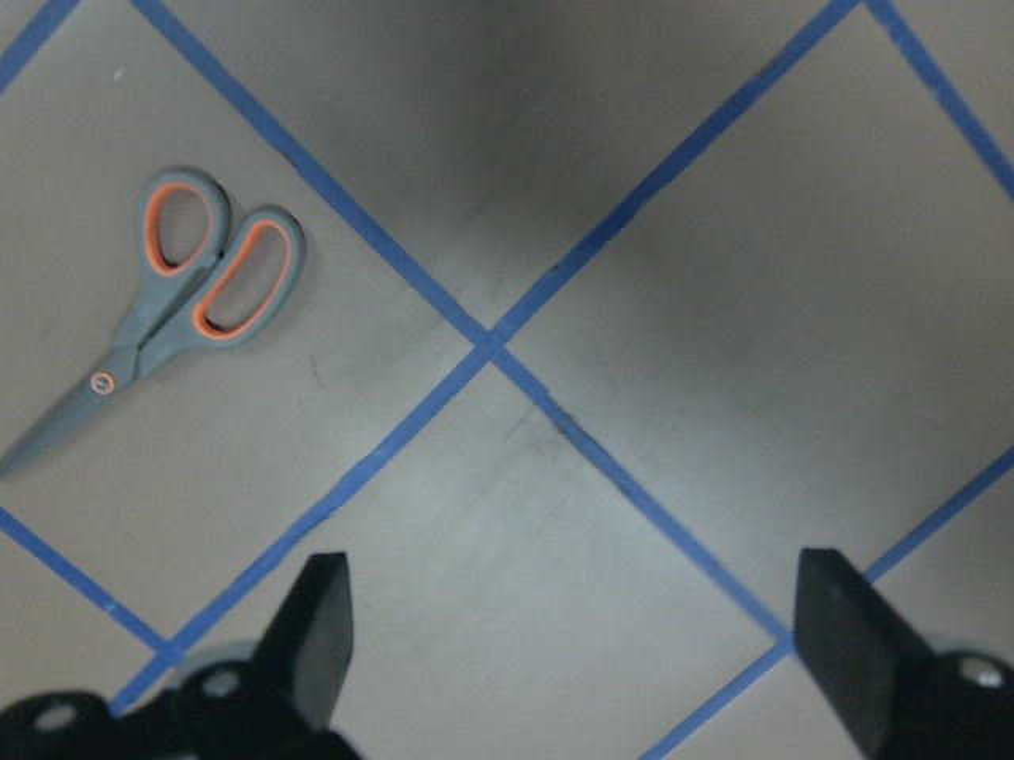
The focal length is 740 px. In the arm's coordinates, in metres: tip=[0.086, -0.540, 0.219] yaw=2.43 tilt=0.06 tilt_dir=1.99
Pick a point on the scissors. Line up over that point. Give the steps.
Scissors: at (167, 323)
Spot straight below the gripper: (530, 356)
Offset right in the picture ~ -0.174 m
Offset up in the picture ~ 0.021 m
Picture right, in the arm's axes = (cos(yaw), sin(yaw)) = (cos(2.43), sin(2.43)) = (-0.757, 0.653)
Picture up, in the arm's axes = (-sin(yaw), cos(yaw)) = (-0.653, -0.757)
Move = offset right * picture right + offset up * picture up = -0.174 * (-0.757, 0.653) + 0.021 * (-0.653, -0.757) = (0.118, -0.130) m
New position = tip + move = (0.086, -0.540) + (0.118, -0.130) = (0.204, -0.670) m
Length of the move = sqrt(0.118**2 + (-0.130)**2) = 0.176 m
Lined up before the move (within 0.02 m)? 0.176 >= 0.02, so no
